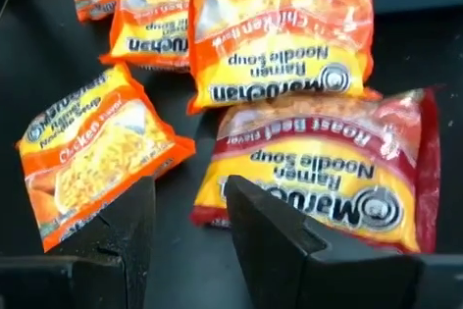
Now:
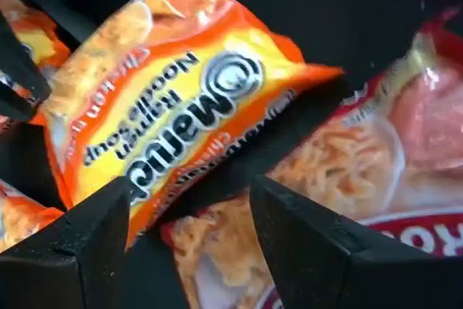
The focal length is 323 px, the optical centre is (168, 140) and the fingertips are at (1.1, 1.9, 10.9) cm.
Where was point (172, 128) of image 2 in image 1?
[318, 198]
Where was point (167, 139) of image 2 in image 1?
[309, 200]
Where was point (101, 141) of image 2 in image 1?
[270, 152]
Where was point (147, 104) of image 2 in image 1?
[320, 167]
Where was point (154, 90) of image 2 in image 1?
[332, 166]
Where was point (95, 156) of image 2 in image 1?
[260, 158]
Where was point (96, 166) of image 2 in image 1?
[254, 164]
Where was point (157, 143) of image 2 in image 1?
[303, 195]
